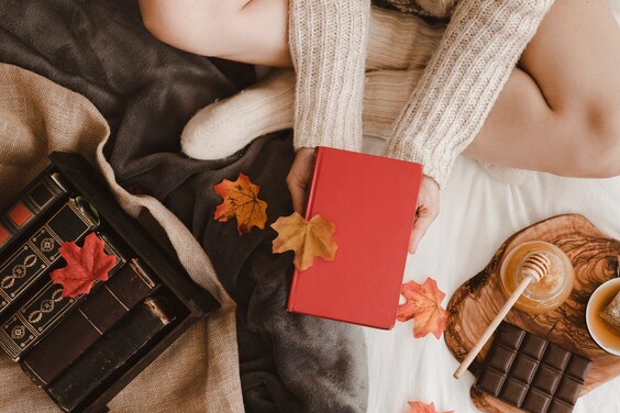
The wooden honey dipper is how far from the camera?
~1103 mm.
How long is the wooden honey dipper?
~176 mm.
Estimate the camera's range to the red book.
~961 mm.
